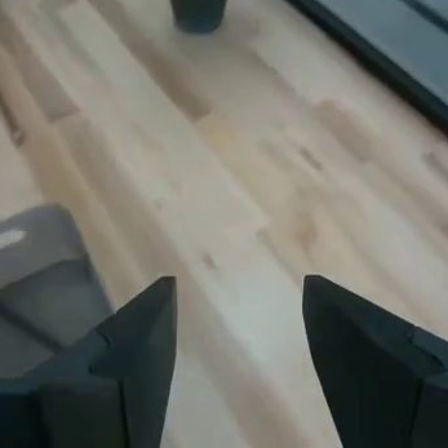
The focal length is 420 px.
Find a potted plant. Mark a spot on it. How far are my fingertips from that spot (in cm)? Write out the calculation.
Where the fingertips would meet: at (240, 288), depth ≈ 10.9 cm
Potted plant: at (196, 21), depth ≈ 52.5 cm
Ahead = object depth - fingertip depth = 52.5 - 10.9 = 41.6 cm
Right of the fingertips ≈ -1.5 cm
Down from the fingertips ≈ -26.4 cm
Distance = sqrt(ahead^2 + right^2 + down^2) = sqrt(41.6^2 + (-1.5)^2 + (-26.4)^2) = 49.3 cm
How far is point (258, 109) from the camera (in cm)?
47.8
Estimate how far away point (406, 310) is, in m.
0.365
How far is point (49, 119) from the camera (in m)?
0.470
